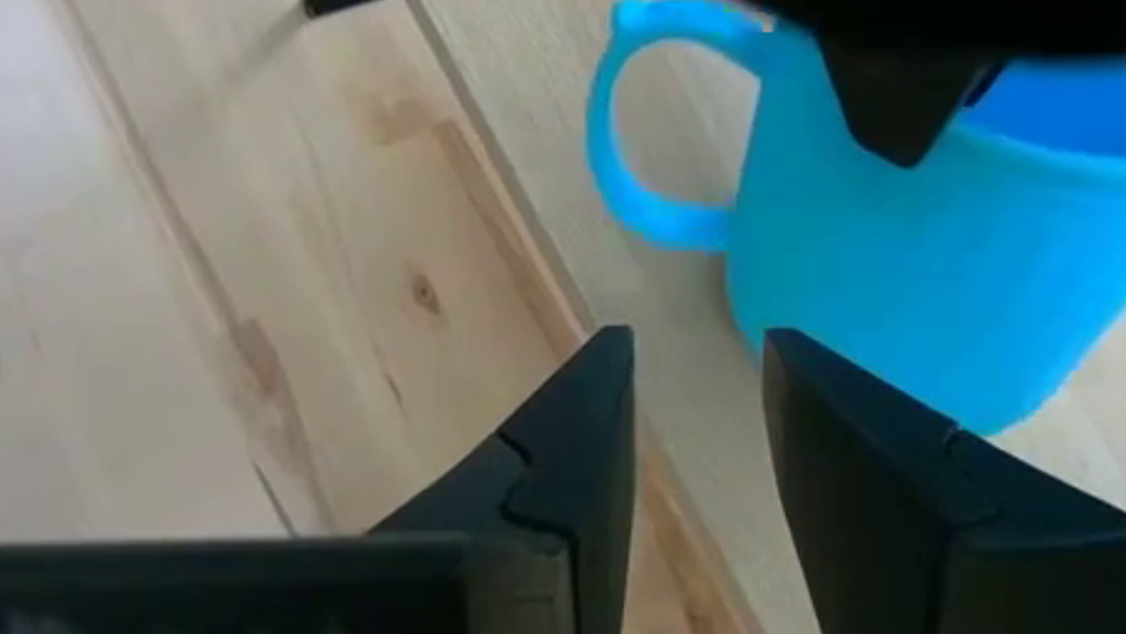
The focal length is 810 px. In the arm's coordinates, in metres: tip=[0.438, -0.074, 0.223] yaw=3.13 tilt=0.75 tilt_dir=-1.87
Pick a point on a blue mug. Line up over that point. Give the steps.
Blue mug: pixel (955, 267)
Going straight down, the gripper lands at: (511, 466)
Gap right in the image ~ 0.054 m
Gap up in the image ~ 0.022 m
Image right, in the arm's axes = (cos(yaw), sin(yaw)) = (cos(3.13), sin(3.13)) = (-1.000, 0.012)
Image up, in the arm's axes = (-sin(yaw), cos(yaw)) = (-0.012, -1.000)
Move = gap right * image right + gap up * image up = 0.054 * (-1.000, 0.012) + 0.022 * (-0.012, -1.000) = (-0.054, -0.021) m
New position = tip + move = (0.438, -0.074) + (-0.054, -0.021) = (0.384, -0.095) m
Length of the move = sqrt((-0.054)**2 + (-0.021)**2) = 0.058 m
Lined up already (within 0.02 m)? 0.058 >= 0.02, so no
